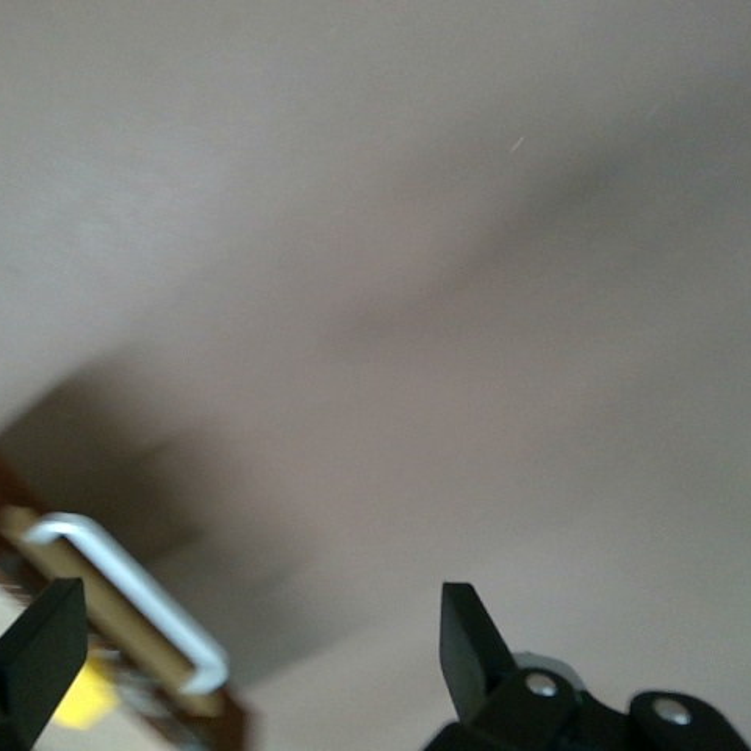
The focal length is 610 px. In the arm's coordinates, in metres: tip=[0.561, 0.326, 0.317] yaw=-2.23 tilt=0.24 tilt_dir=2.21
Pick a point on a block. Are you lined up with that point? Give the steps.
Block: pixel (83, 695)
Going straight down, the gripper lands at: (317, 312)
Gap right in the picture ~ -0.154 m
Gap up in the picture ~ -0.229 m
Picture right, in the arm's axes = (cos(yaw), sin(yaw)) = (cos(-2.23), sin(-2.23)) = (-0.612, -0.790)
Picture up, in the arm's axes = (-sin(yaw), cos(yaw)) = (0.790, -0.612)
Move = gap right * picture right + gap up * picture up = -0.154 * (-0.612, -0.790) + (-0.229) * (0.790, -0.612) = (-0.087, 0.262) m
Goal = tip + move = (0.561, 0.326) + (-0.087, 0.262) = (0.474, 0.588) m
Length of the move = sqrt((-0.087)**2 + 0.262**2) = 0.276 m
Lined up (within 0.02 m)? 0.276 >= 0.02, so no
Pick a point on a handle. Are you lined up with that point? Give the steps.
Handle: pixel (144, 592)
Going straight down, the gripper lands at: (317, 312)
Gap right in the picture ~ -0.111 m
Gap up in the picture ~ -0.158 m
Picture right, in the arm's axes = (cos(yaw), sin(yaw)) = (cos(-2.23), sin(-2.23)) = (-0.612, -0.790)
Picture up, in the arm's axes = (-sin(yaw), cos(yaw)) = (0.790, -0.612)
Move = gap right * picture right + gap up * picture up = -0.111 * (-0.612, -0.790) + (-0.158) * (0.790, -0.612) = (-0.057, 0.184) m
Goal = tip + move = (0.561, 0.326) + (-0.057, 0.184) = (0.504, 0.510) m
Length of the move = sqrt((-0.057)**2 + 0.184**2) = 0.193 m
Lined up (within 0.02 m)? 0.193 >= 0.02, so no
